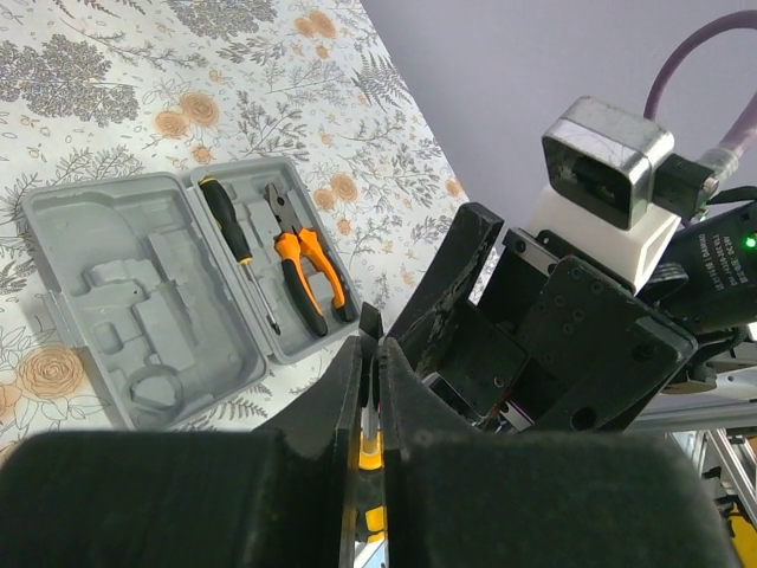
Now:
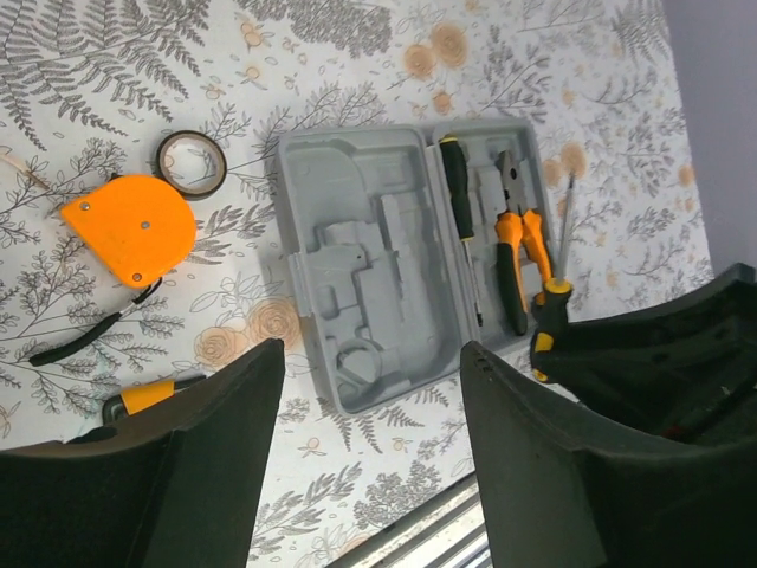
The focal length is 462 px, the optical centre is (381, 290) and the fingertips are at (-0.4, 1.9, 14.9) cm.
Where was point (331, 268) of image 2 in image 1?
[106, 306]
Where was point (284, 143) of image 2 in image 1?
[28, 201]
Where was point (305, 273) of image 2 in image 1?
[70, 311]
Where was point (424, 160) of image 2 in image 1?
[186, 200]
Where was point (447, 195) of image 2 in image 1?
[216, 226]
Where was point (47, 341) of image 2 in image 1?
out of view
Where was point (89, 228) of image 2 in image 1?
out of view
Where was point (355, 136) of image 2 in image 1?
[108, 187]
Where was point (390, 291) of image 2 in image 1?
[176, 318]
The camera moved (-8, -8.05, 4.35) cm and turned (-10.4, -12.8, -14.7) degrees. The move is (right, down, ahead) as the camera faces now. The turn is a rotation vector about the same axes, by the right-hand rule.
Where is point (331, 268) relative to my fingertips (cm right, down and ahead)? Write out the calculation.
In image 1: (106, 306)
Lens distortion: small
With the camera's turn undone = (106, 306) rotated by (10.4, 12.8, 14.7) degrees = (241, 172)
Disparity in y = 172 - 268 = -96 px
Pixels from centre = 172 - 290 = -118 px
Depth = (focal length * move down - pixels from centre * move ahead) / disparity = (462 * (-8.05) - (-118) * 4.35) / (-96) = (-3719.1 - (-513.3)) / (-96) = -3205.8 / (-96) = 33.4 cm
Right of the camera = (x - centre x) * depth / focal length = (331 - 381) * 33.4 / 462 = -3.6 cm
Down from the camera = (y - centre y) * depth / focal length = (268 - 290) * 33.4 / 462 = -1.6 cm
From the fingertips = (right, down, depth) - fingertips = (-3.6, -1.6, 33.4) - (-0.4, 1.9, 14.9) = (-3.2, -3.5, 18.5) cm
Is that point where the fingertips would close? no
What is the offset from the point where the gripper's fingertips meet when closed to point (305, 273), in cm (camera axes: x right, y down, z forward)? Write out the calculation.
In image 1: (70, 311)
Lens distortion: small
With the camera's turn undone = (70, 311) rotated by (10.4, 12.8, 14.7) degrees = (211, 169)
Disparity in y = 169 - 273 = -104 px
Pixels from centre = 169 - 290 = -121 px
Depth = (focal length * move down - pixels from centre * move ahead) / disparity = (462 * (-8.05) - (-121) * 4.35) / (-104) = (-3719.1 - (-526.35)) / (-104) = -3192.75 / (-104) = 30.7 cm
Right of the camera = (x - centre x) * depth / focal length = (305 - 381) * 30.7 / 462 = -5.1 cm
Down from the camera = (y - centre y) * depth / focal length = (273 - 290) * 30.7 / 462 = -1.1 cm
From the fingertips = (right, down, depth) - fingertips = (-5.1, -1.1, 30.7) - (-0.4, 1.9, 14.9) = (-4.7, -3.0, 15.8) cm
Is that point where the fingertips would close? no
